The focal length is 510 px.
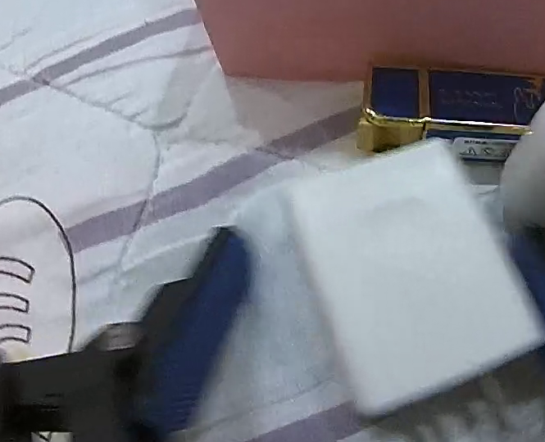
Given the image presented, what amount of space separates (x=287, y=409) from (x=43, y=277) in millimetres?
72

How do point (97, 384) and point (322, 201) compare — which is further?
point (322, 201)

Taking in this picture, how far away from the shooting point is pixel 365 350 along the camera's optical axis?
9.5 cm

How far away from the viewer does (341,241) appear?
0.341 feet

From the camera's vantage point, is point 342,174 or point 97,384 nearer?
point 97,384

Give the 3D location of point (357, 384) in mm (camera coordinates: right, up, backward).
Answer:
(15, -32, -94)

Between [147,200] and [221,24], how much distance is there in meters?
0.051

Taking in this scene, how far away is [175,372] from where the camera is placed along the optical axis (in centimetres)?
8.3

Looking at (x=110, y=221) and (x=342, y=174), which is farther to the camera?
(x=110, y=221)

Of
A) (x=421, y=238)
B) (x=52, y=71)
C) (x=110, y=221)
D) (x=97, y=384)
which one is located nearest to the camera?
(x=97, y=384)

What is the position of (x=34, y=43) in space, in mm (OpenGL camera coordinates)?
(-91, 59, -164)

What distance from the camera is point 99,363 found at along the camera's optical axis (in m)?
0.081

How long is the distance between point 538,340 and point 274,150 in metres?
0.080

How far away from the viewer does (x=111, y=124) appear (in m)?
0.144

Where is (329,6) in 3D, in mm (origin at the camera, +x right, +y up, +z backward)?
(13, 51, -112)

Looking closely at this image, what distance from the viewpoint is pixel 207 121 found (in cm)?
13.9

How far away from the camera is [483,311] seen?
0.091m

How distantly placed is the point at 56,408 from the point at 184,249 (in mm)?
59

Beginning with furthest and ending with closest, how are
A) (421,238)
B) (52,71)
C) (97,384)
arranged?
(52,71) > (421,238) > (97,384)

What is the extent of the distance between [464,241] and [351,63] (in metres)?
0.060

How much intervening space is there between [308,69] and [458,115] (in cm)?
4.4

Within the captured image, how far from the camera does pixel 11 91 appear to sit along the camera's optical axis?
15.8 cm

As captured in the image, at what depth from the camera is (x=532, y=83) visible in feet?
0.375
